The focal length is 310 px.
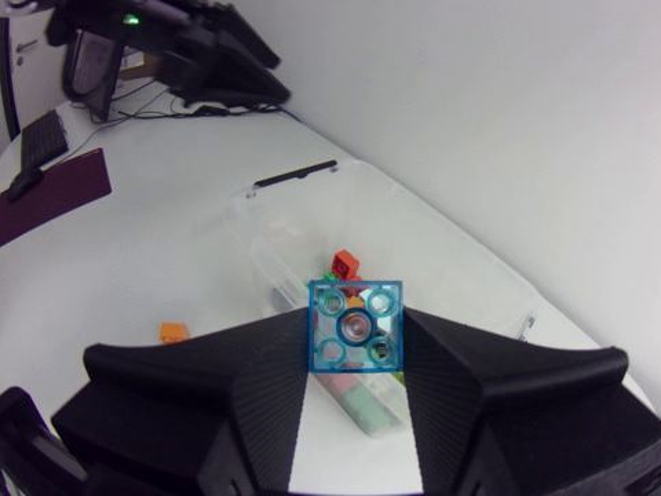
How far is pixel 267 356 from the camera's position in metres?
0.06

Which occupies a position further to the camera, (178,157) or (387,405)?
(178,157)

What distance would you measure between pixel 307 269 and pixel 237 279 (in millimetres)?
104

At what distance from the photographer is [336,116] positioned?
77.5cm

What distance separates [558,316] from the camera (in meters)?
0.47

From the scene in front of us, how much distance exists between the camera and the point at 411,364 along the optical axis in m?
0.08

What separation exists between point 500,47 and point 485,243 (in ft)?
1.27

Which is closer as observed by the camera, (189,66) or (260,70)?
(189,66)

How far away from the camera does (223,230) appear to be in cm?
50.8

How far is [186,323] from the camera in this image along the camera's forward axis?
1.231 ft

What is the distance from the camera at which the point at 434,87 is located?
1.764ft

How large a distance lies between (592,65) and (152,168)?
2.842ft

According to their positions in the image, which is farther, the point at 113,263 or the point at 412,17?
the point at 412,17

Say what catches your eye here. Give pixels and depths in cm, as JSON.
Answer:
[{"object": "translucent blue brick", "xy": [357, 325], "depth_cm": 9.8}]

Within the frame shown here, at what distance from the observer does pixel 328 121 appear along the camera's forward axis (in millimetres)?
805

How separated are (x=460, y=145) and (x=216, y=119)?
0.68 m

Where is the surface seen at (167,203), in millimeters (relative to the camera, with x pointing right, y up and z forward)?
(-311, 80, 534)

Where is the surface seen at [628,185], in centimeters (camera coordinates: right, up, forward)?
(46.9, 9.4, 32.0)
